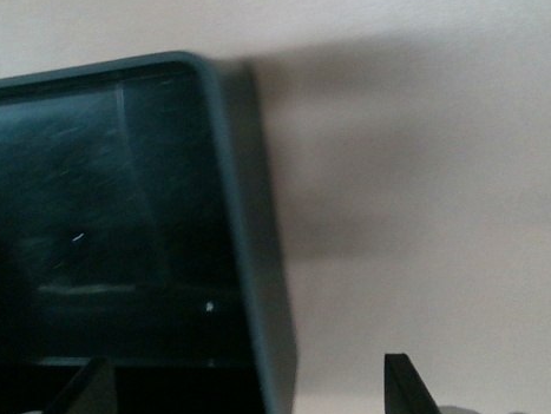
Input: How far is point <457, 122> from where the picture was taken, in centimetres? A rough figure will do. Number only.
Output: 26
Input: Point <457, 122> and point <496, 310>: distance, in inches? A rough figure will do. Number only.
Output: 5
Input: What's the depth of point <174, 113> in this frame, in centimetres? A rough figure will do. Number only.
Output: 29
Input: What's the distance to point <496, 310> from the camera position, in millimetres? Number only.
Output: 303
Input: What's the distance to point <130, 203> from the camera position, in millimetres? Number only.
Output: 325
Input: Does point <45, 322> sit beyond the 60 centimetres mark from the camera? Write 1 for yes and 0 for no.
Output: 0
